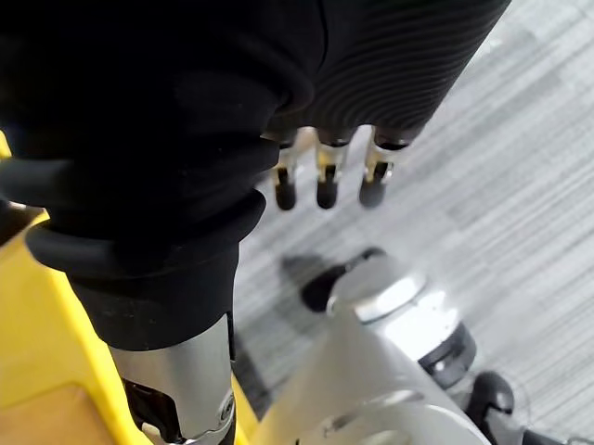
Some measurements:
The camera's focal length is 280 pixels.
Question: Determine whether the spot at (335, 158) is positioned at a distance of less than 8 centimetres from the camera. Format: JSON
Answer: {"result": false}

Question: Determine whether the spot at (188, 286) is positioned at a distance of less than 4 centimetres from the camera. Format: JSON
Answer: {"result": false}

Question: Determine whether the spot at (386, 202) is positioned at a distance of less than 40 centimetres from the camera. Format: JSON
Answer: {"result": false}

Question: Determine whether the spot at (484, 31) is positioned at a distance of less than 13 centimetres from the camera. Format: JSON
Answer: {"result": true}

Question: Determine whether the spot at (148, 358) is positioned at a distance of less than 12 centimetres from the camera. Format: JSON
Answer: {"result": true}

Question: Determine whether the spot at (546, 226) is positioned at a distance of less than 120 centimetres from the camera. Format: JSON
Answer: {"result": true}

